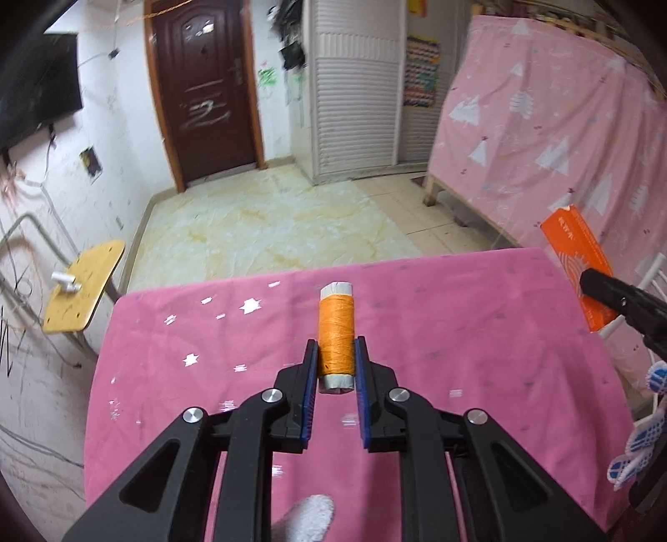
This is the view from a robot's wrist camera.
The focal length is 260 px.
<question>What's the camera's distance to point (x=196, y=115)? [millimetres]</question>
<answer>Close to 1587 millimetres.</answer>
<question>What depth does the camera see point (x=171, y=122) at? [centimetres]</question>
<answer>151.7 centimetres or so.</answer>
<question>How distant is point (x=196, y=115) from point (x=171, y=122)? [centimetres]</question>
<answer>Estimated: 22.4 centimetres.</answer>
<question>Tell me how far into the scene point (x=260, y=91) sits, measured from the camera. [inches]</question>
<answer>I'd estimate 64.6 inches.</answer>
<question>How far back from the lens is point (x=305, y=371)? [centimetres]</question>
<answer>Estimated at 9.3 centimetres.</answer>
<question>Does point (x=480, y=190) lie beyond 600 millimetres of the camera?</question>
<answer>yep</answer>
